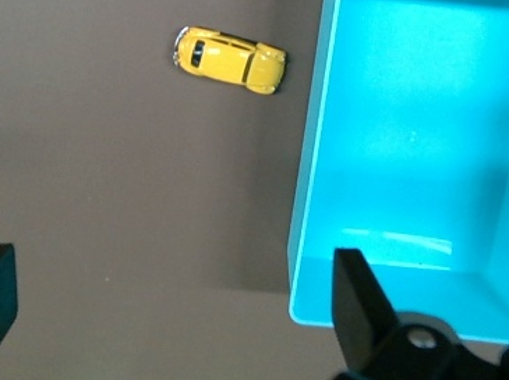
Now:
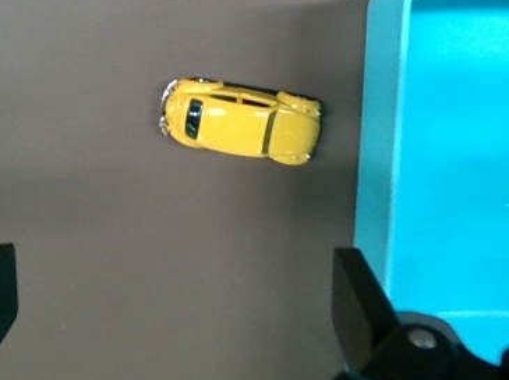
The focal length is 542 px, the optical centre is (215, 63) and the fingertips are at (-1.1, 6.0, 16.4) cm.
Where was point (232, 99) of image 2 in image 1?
[225, 42]
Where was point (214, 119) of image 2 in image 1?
[211, 56]
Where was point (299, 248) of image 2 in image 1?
[262, 156]
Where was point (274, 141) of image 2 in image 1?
[251, 74]
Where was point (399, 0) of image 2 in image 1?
out of view
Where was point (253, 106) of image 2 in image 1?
[238, 48]
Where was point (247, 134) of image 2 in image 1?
[233, 68]
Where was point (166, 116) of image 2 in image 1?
[178, 51]
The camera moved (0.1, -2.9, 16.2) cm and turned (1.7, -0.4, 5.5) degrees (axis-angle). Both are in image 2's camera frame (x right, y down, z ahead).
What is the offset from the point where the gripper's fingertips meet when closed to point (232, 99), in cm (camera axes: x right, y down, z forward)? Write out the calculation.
In image 1: (225, 42)
Lens distortion: small
Corrected for the turn = (225, 42) rotated by (-1.7, 0.4, -5.5) degrees = (227, 57)
Disparity in y = 57 − 99 = -42 px
Pixels from centre = 57 − 63 = -6 px
Depth = (focal length × move down − pixels from centre × move ahead) / disparity = (542 × (-2.9) − (-6) × 16.2) / (-42) = (-1571.8 − (-97.2)) / (-42) = -1474.6 / (-42) = 35.1 cm
Right of the camera = (x − centre x) × depth / focal length = (232 − 215) × 35.1 / 542 = 1.1 cm
Down from the camera = (y − centre y) × depth / focal length = (99 − 63) × 35.1 / 542 = 2.3 cm
Offset = (right, down, depth) − fingertips = (1.1, 2.3, 35.1) − (-1.1, 6.0, 16.4) = (2.2, -3.7, 18.7) cm
Between the fingers? no
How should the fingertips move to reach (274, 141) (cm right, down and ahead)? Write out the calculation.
In image 1: (251, 74)
Lens distortion: small
Corrected for the turn = (251, 74) rotated by (-1.7, 0.4, -5.5) degrees = (256, 86)
Disparity in y = 86 − 141 = -55 px
Pixels from centre = 86 − 63 = 23 px
Depth = (focal length × move down − pixels from centre × move ahead) / disparity = (542 × (-2.9) − 23 × 16.2) / (-55) = (-1571.8 − 372.6) / (-55) = -1944.4 / (-55) = 35.4 cm
Right of the camera = (x − centre x) × depth / focal length = (274 − 215) × 35.4 / 542 = 3.9 cm
Down from the camera = (y − centre y) × depth / focal length = (141 − 63) × 35.4 / 542 = 5.1 cm
Offset = (right, down, depth) − fingertips = (3.9, 5.1, 35.4) − (-1.1, 6.0, 16.4) = (5.0, -0.9, 19.0) cm
Between the fingers? no
